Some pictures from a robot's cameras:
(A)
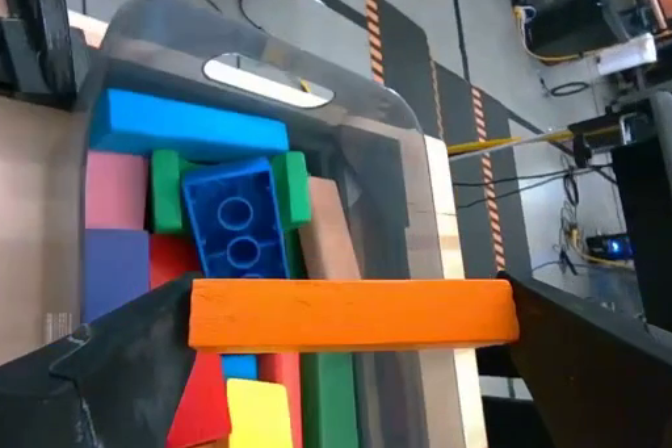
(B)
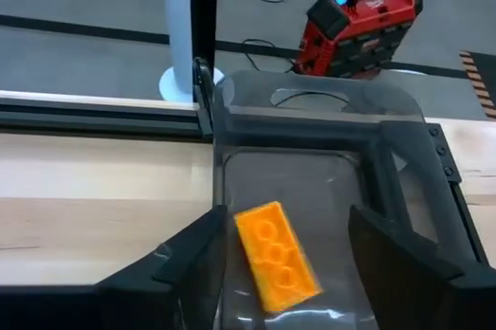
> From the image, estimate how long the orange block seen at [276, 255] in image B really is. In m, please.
0.064 m
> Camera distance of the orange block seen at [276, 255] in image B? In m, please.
0.191 m
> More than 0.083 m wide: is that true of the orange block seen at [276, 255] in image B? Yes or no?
No
